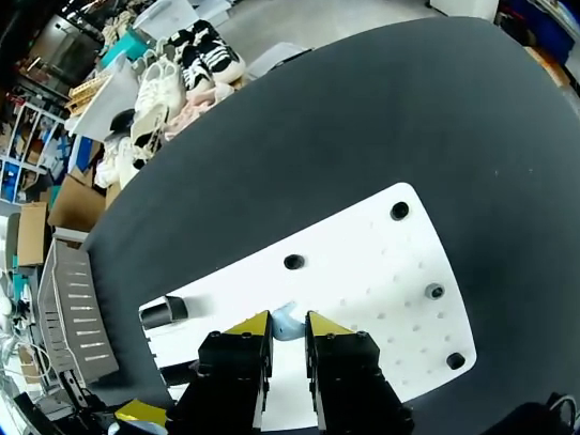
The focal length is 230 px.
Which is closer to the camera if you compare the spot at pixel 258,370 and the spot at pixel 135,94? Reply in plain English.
The spot at pixel 258,370 sits closer.
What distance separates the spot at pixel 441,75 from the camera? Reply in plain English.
Looks like 15.9 centimetres.
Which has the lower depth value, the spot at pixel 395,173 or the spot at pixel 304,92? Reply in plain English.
The spot at pixel 395,173 sits closer.
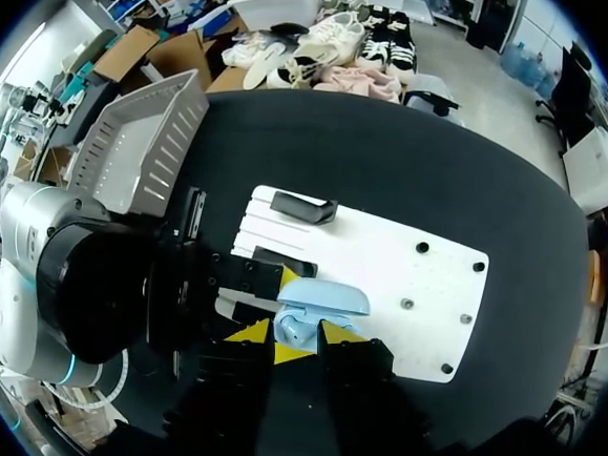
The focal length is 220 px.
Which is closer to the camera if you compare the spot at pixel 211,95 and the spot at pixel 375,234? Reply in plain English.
The spot at pixel 375,234 sits closer.
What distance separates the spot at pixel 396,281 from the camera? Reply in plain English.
Looks like 21.1 centimetres.
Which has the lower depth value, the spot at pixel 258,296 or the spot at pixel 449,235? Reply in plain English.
The spot at pixel 258,296 sits closer.
